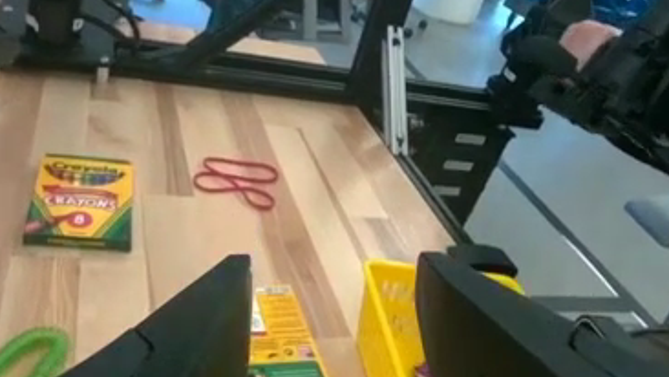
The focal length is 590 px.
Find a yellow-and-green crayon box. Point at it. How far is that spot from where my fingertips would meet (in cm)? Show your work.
Where the fingertips would meet: at (342, 279), depth ≈ 11.0 cm
Yellow-and-green crayon box: at (83, 196), depth ≈ 43.8 cm
Forward = object depth − fingertip depth = 43.8 − 11.0 = 32.8 cm
Right of the fingertips ≈ -16.1 cm
Down from the fingertips ≈ -0.4 cm
Total distance = √(forward² + right² + down²) = √(32.8² + (-16.1)² + (-0.4)²) = 36.5 cm
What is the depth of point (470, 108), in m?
0.781
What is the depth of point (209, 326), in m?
0.075
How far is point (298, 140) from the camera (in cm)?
62.4
